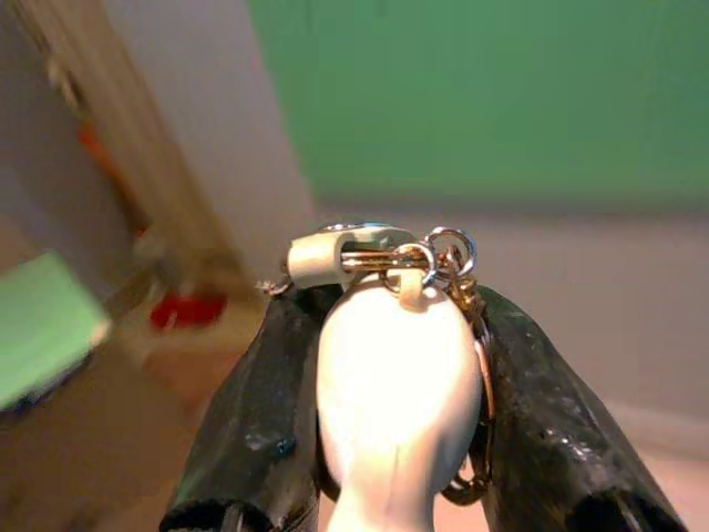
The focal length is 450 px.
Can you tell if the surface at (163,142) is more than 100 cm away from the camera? nope
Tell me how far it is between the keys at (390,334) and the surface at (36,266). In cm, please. 95.9
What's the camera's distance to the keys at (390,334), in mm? 71
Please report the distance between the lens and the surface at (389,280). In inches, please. 3.0
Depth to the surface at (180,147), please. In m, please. 0.765
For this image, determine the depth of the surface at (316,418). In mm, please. 66
